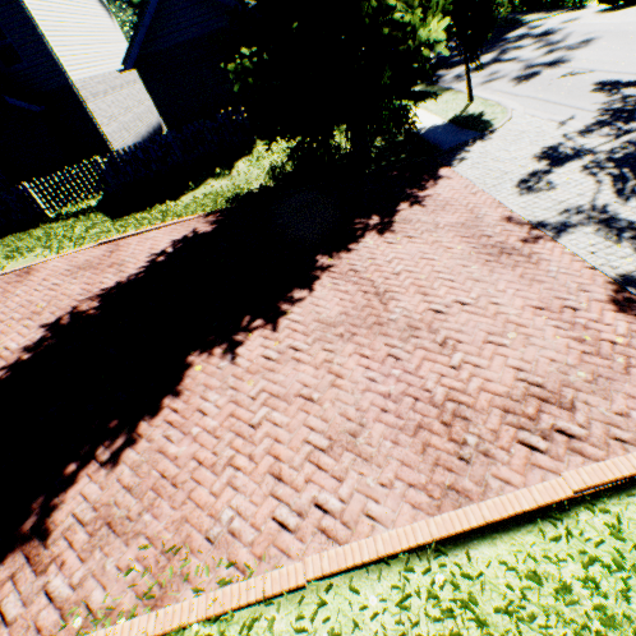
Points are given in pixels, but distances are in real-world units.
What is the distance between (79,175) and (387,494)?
1546cm

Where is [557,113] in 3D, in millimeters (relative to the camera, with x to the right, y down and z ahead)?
(7195, -6155, 11367)

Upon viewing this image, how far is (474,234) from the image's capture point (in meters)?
7.76

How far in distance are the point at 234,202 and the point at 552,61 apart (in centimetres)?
1471

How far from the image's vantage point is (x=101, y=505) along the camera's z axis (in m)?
4.86

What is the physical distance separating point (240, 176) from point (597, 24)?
19592 millimetres

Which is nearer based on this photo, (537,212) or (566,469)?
(566,469)

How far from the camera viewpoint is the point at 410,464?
14.3 feet

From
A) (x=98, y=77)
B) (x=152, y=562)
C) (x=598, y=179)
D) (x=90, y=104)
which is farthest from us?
(x=98, y=77)

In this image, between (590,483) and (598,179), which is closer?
(590,483)

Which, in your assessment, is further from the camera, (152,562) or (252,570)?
(152,562)

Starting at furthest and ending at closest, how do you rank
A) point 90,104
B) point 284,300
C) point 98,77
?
point 98,77 > point 90,104 > point 284,300

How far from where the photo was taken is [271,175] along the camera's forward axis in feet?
43.8

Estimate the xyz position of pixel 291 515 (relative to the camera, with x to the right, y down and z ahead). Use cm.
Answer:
(-24, 194, 423)

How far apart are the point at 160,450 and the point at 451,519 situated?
3482 mm

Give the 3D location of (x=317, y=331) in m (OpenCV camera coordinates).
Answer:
(0.01, 0.19, 6.46)

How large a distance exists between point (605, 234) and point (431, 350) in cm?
400

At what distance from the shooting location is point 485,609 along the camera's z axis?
3.29 m

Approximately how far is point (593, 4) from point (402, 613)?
110 feet

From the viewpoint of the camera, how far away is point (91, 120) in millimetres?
16319

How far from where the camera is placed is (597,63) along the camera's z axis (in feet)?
45.4

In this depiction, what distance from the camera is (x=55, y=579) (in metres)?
4.32

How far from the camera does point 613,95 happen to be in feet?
36.3
